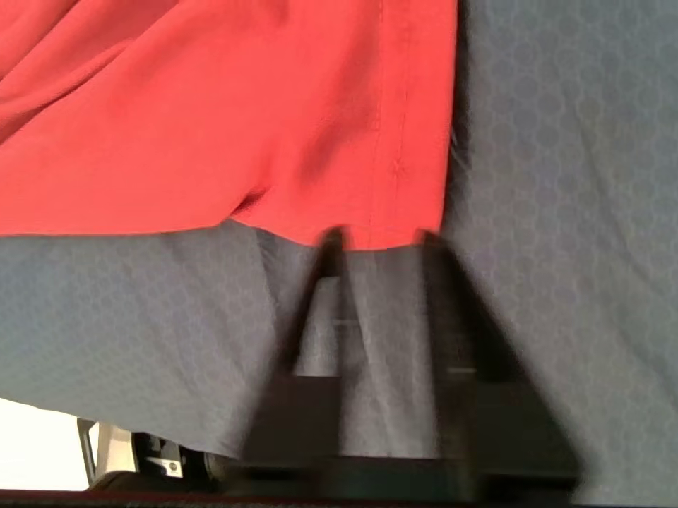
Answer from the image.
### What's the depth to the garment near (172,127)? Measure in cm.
roughly 17.3 centimetres

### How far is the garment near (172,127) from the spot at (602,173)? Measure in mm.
roughly 150 millimetres

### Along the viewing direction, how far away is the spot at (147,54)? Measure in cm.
roughly 16.2 centimetres

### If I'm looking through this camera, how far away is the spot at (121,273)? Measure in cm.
roughly 21.0 centimetres

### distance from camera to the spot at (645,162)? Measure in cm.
roughly 13.7 centimetres

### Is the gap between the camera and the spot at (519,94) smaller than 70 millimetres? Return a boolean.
false

